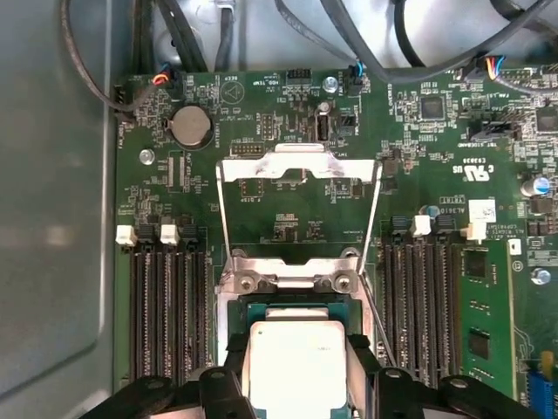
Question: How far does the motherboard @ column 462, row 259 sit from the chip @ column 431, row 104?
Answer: Somewhere around 79 mm.

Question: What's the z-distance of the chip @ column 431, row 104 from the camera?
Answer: Roughly 175 mm.

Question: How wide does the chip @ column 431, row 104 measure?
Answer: 11 mm wide.

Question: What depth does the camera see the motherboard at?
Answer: About 159 mm.

